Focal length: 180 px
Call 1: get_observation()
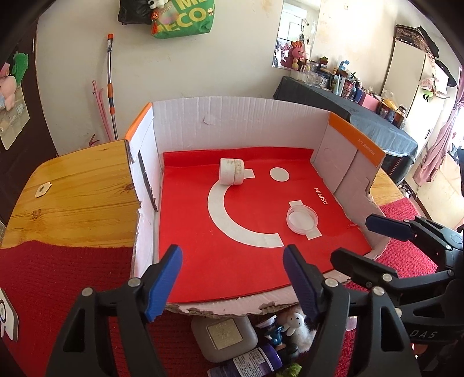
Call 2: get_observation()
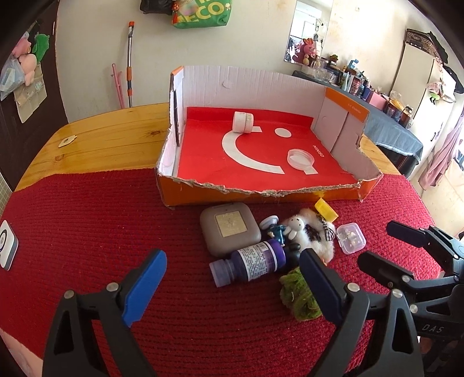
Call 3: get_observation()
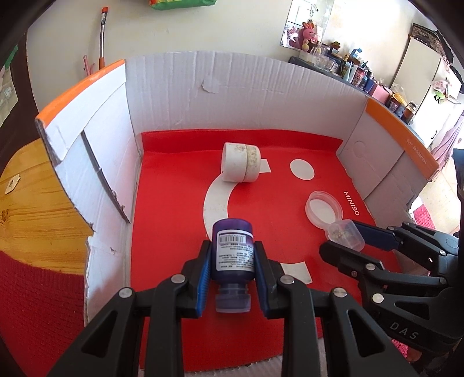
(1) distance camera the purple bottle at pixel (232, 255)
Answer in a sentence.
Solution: Looking through the camera, the purple bottle at pixel (232, 255) is about 9.8 centimetres away.
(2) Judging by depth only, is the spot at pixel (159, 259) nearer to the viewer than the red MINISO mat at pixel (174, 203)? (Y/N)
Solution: Y
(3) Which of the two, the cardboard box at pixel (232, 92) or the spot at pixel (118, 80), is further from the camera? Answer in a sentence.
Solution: Of the cardboard box at pixel (232, 92) and the spot at pixel (118, 80), the more distant from the viewpoint is the cardboard box at pixel (232, 92).
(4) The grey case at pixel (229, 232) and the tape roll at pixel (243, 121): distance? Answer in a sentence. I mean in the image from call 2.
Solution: A string stretched from the grey case at pixel (229, 232) to the tape roll at pixel (243, 121) would measure 19.1 centimetres.
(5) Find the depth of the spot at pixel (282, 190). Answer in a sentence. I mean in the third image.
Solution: Along the camera's viewing axis, the spot at pixel (282, 190) is 17.5 centimetres out.
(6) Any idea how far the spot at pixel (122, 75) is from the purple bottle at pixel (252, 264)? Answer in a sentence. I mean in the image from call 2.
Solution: The direct distance between the spot at pixel (122, 75) and the purple bottle at pixel (252, 264) works out to 136.1 centimetres.
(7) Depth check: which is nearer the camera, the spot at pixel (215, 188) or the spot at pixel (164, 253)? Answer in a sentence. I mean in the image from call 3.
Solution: Of the spot at pixel (215, 188) and the spot at pixel (164, 253), the camera is closer to the spot at pixel (164, 253).
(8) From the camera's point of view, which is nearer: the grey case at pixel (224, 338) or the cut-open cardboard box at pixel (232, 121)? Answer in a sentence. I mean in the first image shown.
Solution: Between the grey case at pixel (224, 338) and the cut-open cardboard box at pixel (232, 121), the one that comes first in depth is the grey case.
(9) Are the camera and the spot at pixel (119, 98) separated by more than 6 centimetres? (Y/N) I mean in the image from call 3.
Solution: Y
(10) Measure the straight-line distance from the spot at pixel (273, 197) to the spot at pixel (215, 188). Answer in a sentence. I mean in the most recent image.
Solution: Measured in 3D, the distance from the spot at pixel (273, 197) to the spot at pixel (215, 188) is 5.6 centimetres.
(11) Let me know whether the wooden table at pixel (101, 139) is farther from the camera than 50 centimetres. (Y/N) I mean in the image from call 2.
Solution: N
